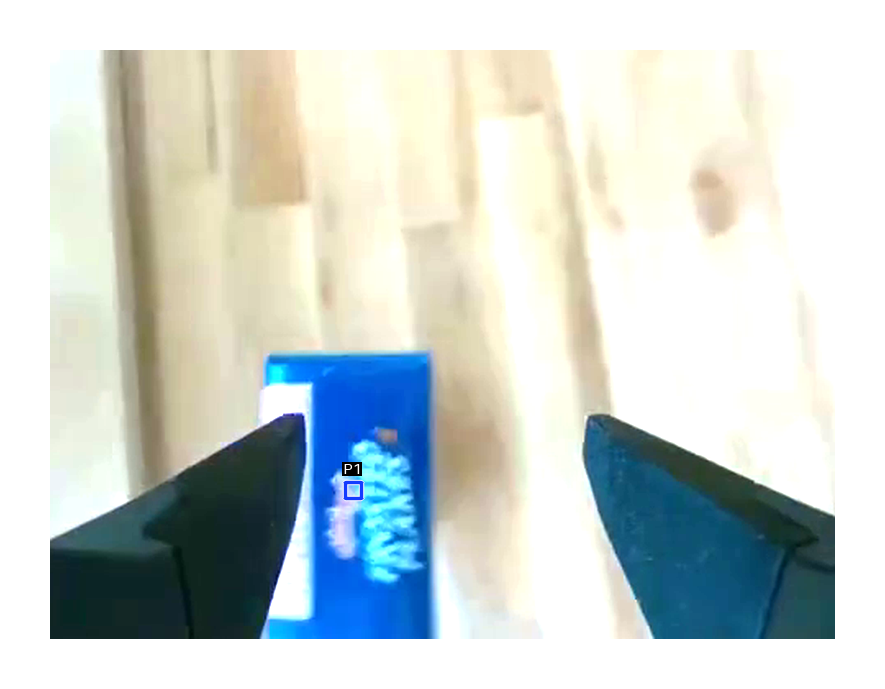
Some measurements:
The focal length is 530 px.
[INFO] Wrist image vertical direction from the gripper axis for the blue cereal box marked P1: down
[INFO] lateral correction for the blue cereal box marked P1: 2.2 cm left
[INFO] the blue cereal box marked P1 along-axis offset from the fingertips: 0.7 cm
